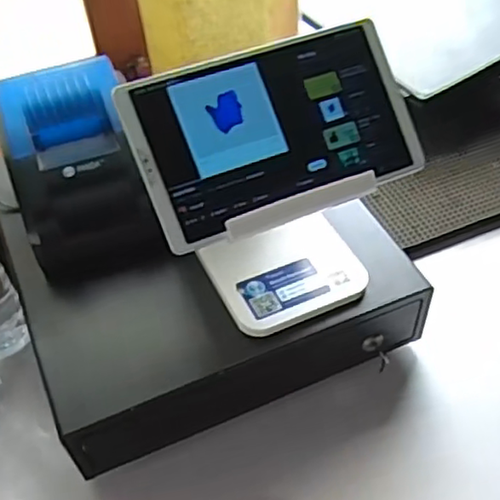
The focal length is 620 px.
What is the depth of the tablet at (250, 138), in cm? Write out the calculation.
Opposite edges: (141, 176), (401, 94)
Real size ≈ 20.0 cm
Apparent size = √((401 - 141)² + (176 - 94)²) = 273 px
Depth = focal length · real size / apparent size = 620 · 20.0 / 273 = 45.4 cm
